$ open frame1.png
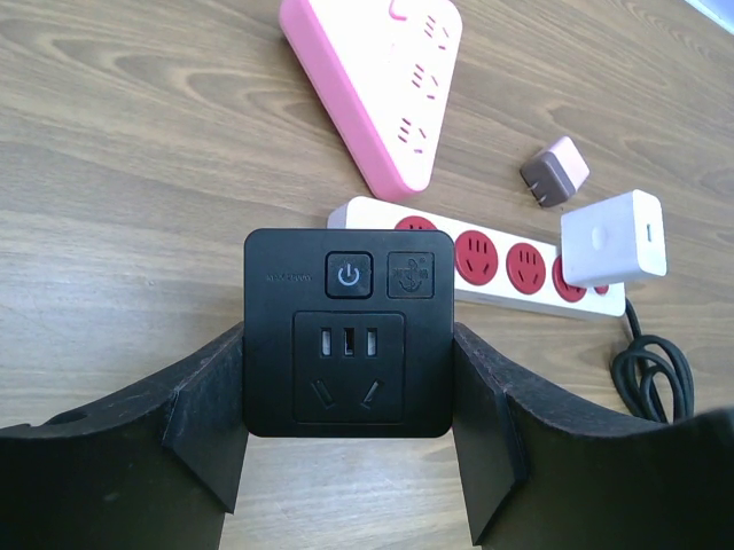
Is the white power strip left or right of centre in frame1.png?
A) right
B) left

A

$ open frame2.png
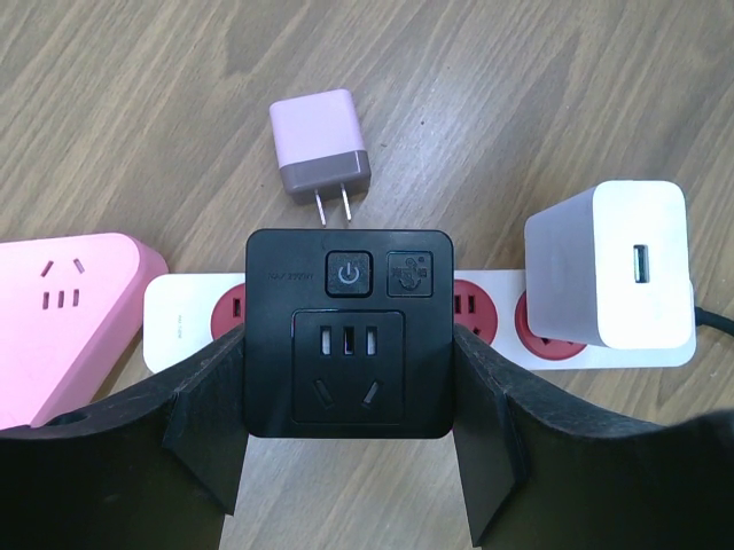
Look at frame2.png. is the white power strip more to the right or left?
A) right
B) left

B

